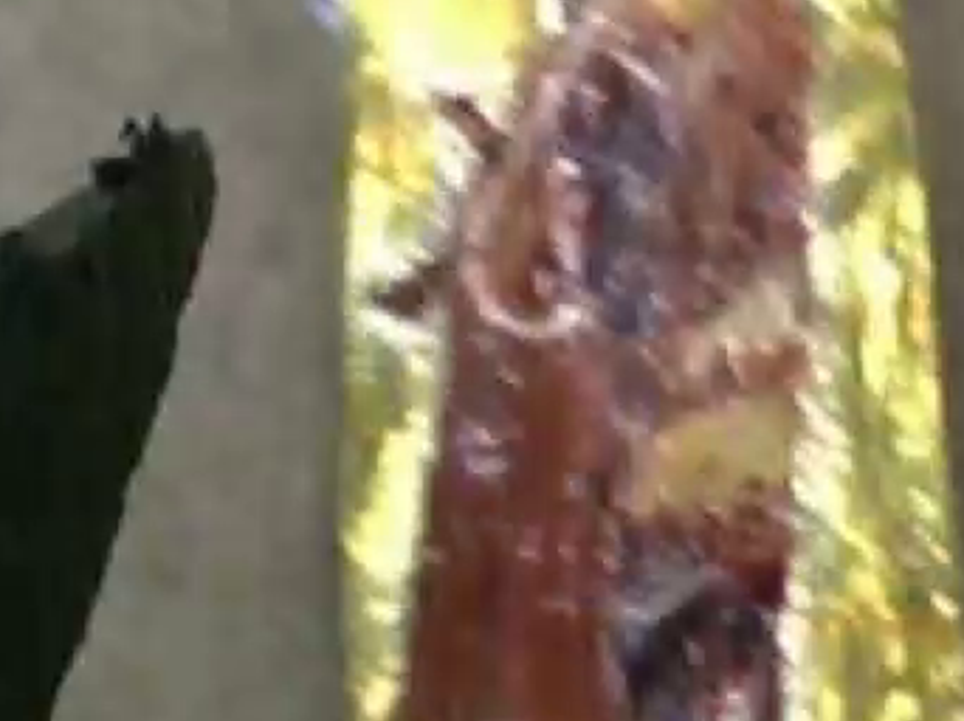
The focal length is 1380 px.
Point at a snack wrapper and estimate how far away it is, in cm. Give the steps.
Pixel: (663, 663)
Endpoints: (350, 184), (910, 126)
Span in the image = sqrt((910 - 350)^2 + (184 - 126)^2) = 563 px
Actual span ≈ 6.3 cm
Depth = focal length * actual span / span in the image = 1380 * 6.3 / 563 = 15.4 cm
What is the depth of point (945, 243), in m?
0.165
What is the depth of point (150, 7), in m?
0.168
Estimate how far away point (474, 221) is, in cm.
15.5
